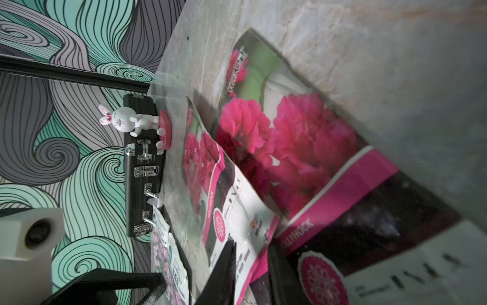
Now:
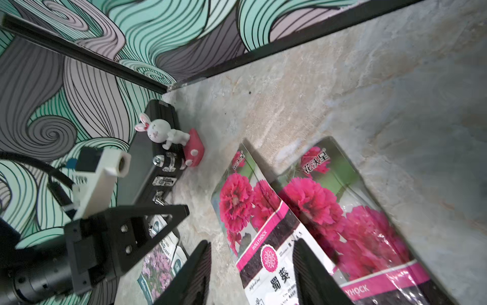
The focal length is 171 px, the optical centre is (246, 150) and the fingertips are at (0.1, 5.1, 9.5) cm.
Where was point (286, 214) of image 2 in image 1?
[225, 162]
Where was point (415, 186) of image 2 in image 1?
[355, 17]
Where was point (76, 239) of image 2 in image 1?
out of view
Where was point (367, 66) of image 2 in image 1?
out of view
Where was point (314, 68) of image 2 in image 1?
out of view
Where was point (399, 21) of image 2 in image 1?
out of view
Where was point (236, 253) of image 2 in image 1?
[200, 226]
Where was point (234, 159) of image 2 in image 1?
[187, 120]
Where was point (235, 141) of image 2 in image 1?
[186, 101]
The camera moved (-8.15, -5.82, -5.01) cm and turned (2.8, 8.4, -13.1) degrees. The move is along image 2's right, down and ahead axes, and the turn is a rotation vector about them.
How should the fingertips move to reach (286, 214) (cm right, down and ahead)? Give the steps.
In image 1: (225, 162)
Lens distortion: small
Corrected for the turn = (225, 162) rotated by (-2.8, -8.4, 13.1) degrees = (196, 163)
Disparity in x = 196 − 286 = -90 px
Pixels from centre = 196 − 246 = -50 px
Depth = (focal length × move right − pixels from centre × move ahead) ÷ disparity = (171 × (-8.15) − (-50) × (-5.01)) ÷ (-90) = (-1393.65 − 250.5) ÷ (-90) = -1644.15 ÷ (-90) = 18.3 cm
Right of the camera ≈ 4.2 cm
Down from the camera ≈ 6.3 cm
From the fingertips = (right, down, depth) − fingertips = (4.2, 6.3, 18.3) − (0.1, 5.1, 9.5) = (4.1, 1.2, 8.8) cm
Would the fingertips close on that exact spot? no
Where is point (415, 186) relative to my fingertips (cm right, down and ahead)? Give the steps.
In image 1: (355, 17)
Lens distortion: small
Corrected for the turn = (355, 17) rotated by (-2.8, -8.4, 13.1) degrees = (343, 62)
Disparity in y = 62 − 186 = -124 px
Pixels from centre = 62 − 150 = -88 px
Depth = (focal length × move down − pixels from centre × move ahead) ÷ disparity = (171 × (-5.82) − (-88) × (-5.01)) ÷ (-124) = (-995.22 − 440.88) ÷ (-124) = -1436.1 ÷ (-124) = 11.6 cm
Right of the camera ≈ 11.5 cm
Down from the camera ≈ 2.2 cm
From the fingertips = (right, down, depth) − fingertips = (11.5, 2.2, 11.6) − (0.1, 5.1, 9.5) = (11.4, -2.9, 2.1) cm
Would the fingertips close on that exact spot? no
